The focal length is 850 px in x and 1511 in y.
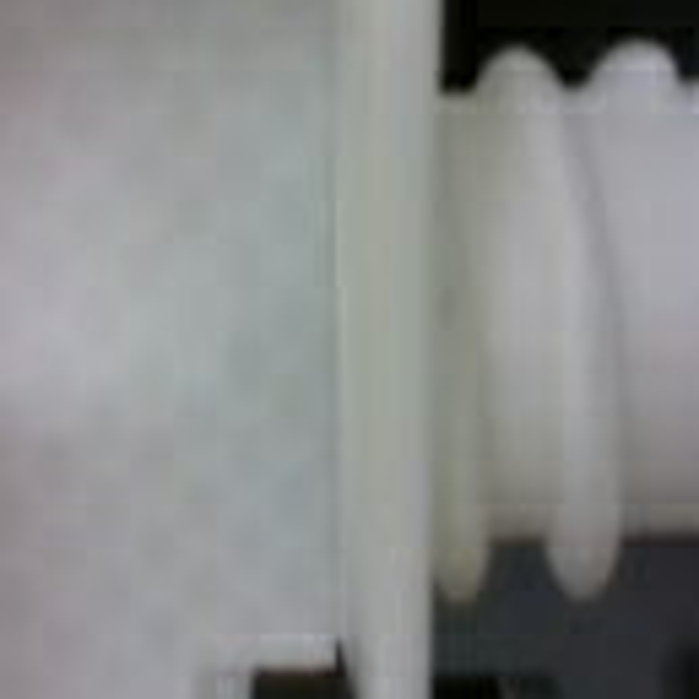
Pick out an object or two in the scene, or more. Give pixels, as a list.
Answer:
- thin white wall (387, 224)
- white ribbed peg (620, 306)

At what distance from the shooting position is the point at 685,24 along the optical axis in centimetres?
9.7

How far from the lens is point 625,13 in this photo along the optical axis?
9.6cm

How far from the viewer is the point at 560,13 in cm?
9.6

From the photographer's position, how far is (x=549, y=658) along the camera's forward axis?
0.372ft

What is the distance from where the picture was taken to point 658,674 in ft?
0.378

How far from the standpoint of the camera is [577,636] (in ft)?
0.371

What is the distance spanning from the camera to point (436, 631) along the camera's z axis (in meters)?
0.112

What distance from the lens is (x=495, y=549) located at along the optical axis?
4.30 inches
